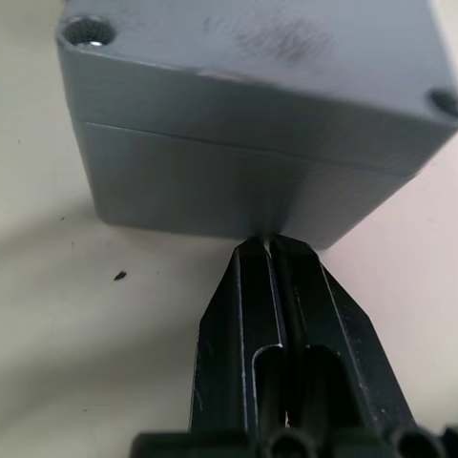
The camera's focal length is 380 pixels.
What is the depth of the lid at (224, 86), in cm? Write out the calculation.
True size ≈ 6.7 cm
Edges: (65, 86), (455, 86)
Apparent size = 455 - 65 = 390 px
Depth = focal length × true size / apparent size = 380 × 6.7 / 390 = 6.5 cm
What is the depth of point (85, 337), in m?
0.087
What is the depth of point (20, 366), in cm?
8.2
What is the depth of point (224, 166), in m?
0.070
